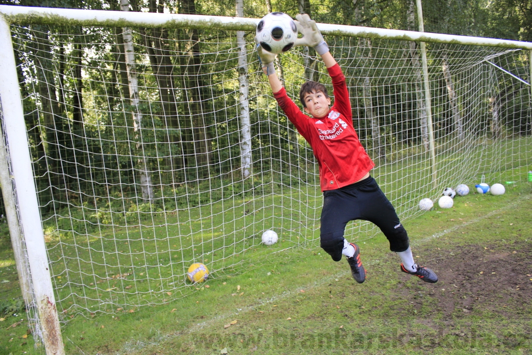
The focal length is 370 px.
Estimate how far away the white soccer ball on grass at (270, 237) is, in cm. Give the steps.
Opposite edges: (261, 237), (278, 237)
Real span ≈ 25.8 cm
Apparent span = 278 - 261 = 17 px
Distance from the camera = focal length * real span / apparent span = 370 * 25.8 / 17 = 561.5 cm
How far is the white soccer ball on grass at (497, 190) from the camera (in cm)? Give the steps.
Opposite edges: (490, 189), (505, 189)
Real span ≈ 29.7 cm
Apparent span = 505 - 490 = 15 px
Distance from the camera = focal length * real span / apparent span = 370 * 29.7 / 15 = 732.6 cm
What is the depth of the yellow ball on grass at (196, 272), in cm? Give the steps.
Opposite edges: (187, 273), (209, 273)
Real span ≈ 27.1 cm
Apparent span = 209 - 187 = 22 px
Distance from the camera = focal length * real span / apparent span = 370 * 27.1 / 22 = 455.8 cm
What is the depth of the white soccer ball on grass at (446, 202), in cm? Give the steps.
Opposite edges: (438, 202), (453, 202)
Real span ≈ 28.5 cm
Apparent span = 453 - 438 = 15 px
Distance from the camera = focal length * real span / apparent span = 370 * 28.5 / 15 = 703.0 cm
